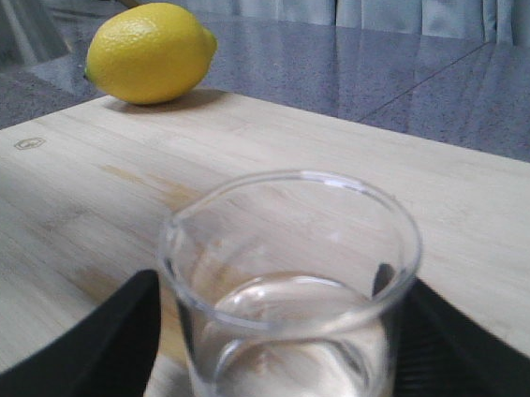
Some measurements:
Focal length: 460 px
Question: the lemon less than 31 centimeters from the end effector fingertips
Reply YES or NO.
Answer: YES

